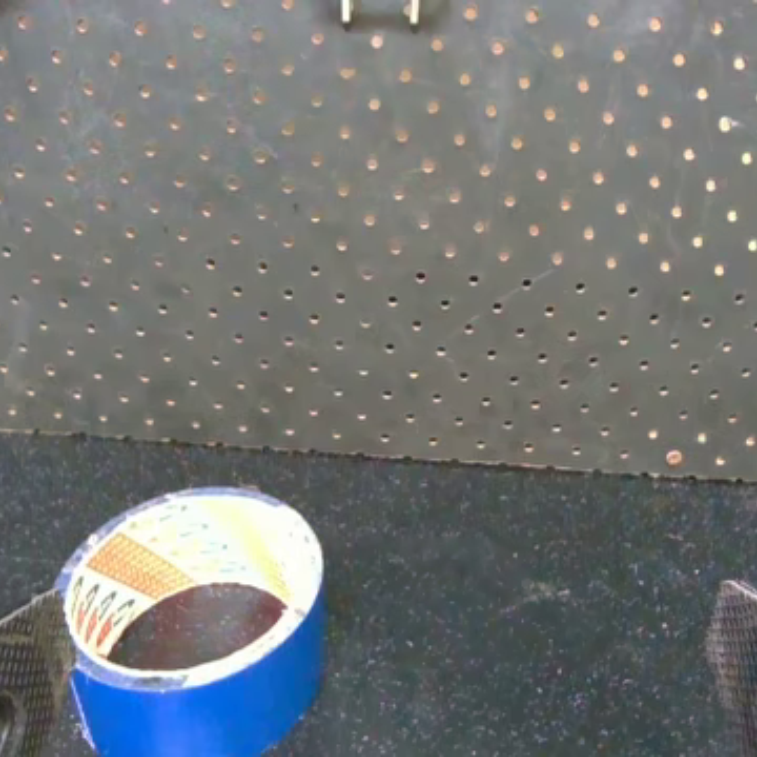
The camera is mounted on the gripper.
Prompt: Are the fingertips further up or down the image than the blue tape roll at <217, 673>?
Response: Up.

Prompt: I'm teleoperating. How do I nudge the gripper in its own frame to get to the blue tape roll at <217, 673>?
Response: 5.3 cm left / 9.7 cm down / 6.4 cm forward.

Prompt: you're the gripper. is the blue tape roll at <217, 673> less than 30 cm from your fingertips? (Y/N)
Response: Y.

